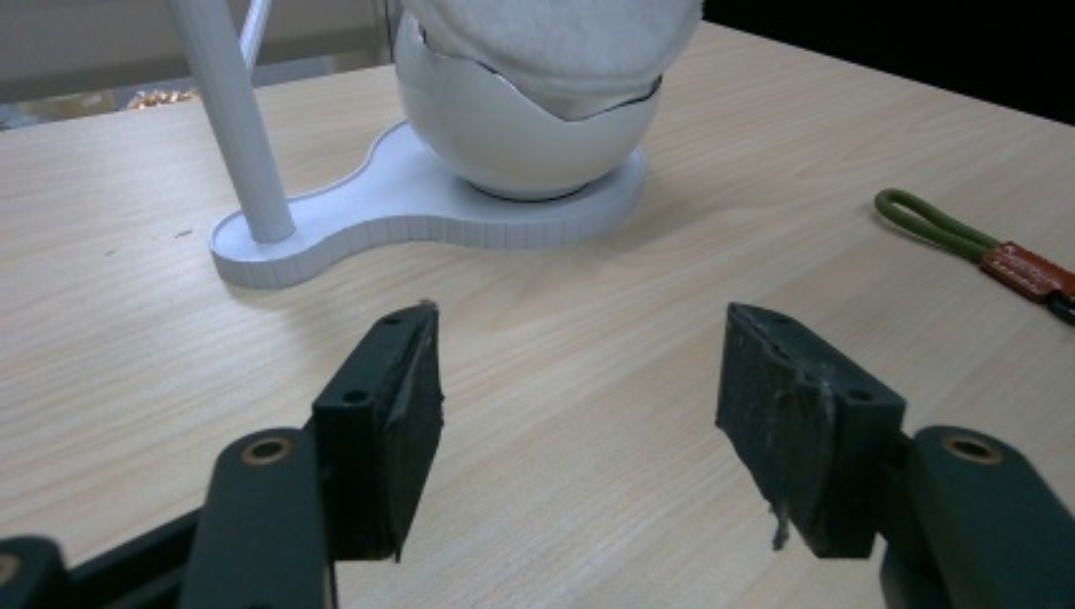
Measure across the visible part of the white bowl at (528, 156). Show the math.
Real size ≈ 11.2 cm
Opposite edges: (400, 90), (627, 154)
Apparent size = sqrt((627 - 400)^2 + (154 - 90)^2) = 236 px
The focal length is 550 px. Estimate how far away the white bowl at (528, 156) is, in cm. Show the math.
Distance = focal length * real size / apparent size = 550 * 11.2 / 236 = 26.1 cm
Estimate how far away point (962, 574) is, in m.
0.052
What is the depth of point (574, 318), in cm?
24.1
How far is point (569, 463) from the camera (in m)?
0.184
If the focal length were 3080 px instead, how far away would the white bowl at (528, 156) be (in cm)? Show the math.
Distance = focal length * real size / apparent size = 3080 * 11.2 / 236 = 146.2 cm
